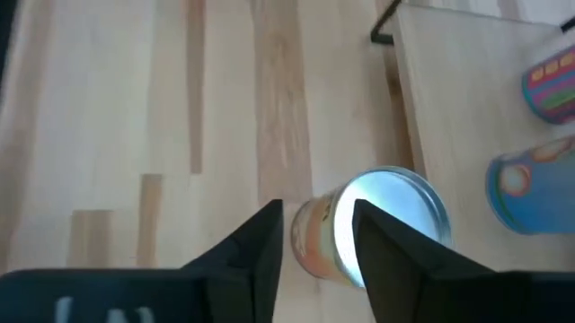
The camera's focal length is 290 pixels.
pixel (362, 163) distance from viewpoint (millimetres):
260
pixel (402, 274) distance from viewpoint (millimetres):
69
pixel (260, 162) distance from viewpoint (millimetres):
240
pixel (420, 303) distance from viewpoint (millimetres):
62
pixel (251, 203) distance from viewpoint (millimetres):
229
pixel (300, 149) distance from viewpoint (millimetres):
251
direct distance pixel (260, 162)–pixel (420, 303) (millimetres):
188
